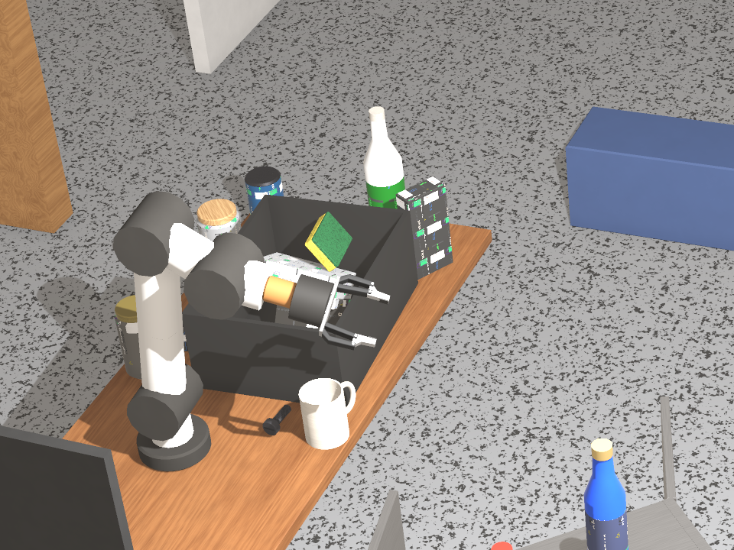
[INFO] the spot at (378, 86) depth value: 6.09 metres
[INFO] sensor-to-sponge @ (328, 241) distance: 4.03 metres
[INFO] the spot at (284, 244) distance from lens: 4.24 metres
